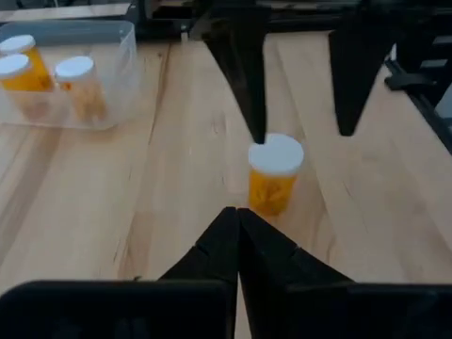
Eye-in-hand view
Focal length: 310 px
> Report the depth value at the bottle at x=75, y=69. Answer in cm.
It's about 35.8 cm away.
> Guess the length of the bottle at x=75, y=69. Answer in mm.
It's about 77 mm long.
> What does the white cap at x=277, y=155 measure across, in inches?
Around 1.7 in, I'd say.
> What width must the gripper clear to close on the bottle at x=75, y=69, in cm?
Looks like 4.1 cm.
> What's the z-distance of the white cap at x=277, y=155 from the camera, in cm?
Looks like 25.0 cm.
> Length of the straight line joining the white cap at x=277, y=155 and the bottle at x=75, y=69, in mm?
Around 264 mm.
